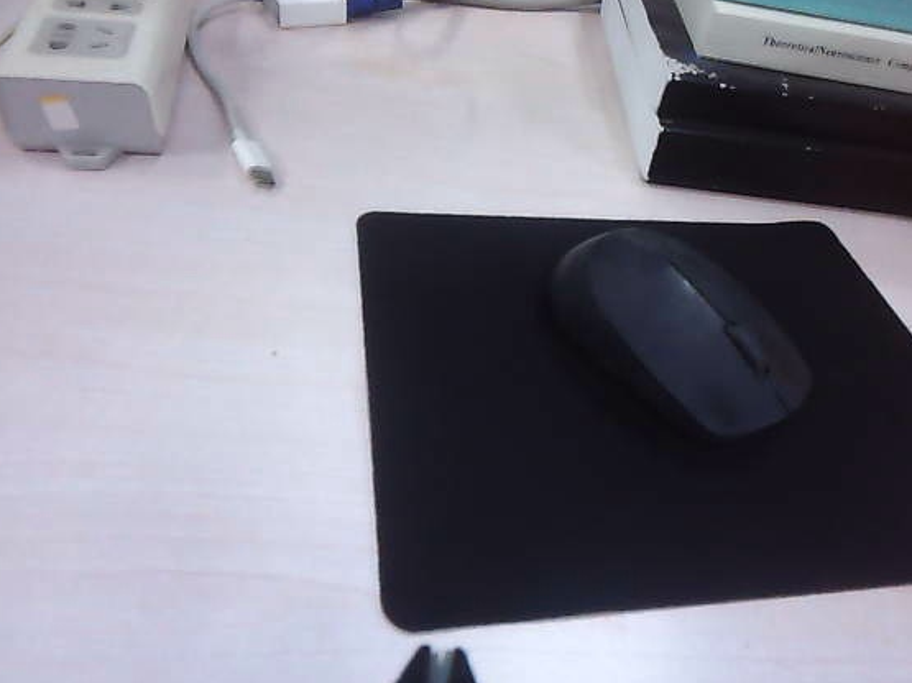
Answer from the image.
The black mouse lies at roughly 238 mm from the camera.
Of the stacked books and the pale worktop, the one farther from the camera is the stacked books.
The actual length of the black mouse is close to 93 mm.
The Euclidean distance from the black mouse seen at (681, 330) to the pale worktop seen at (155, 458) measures 162 mm.
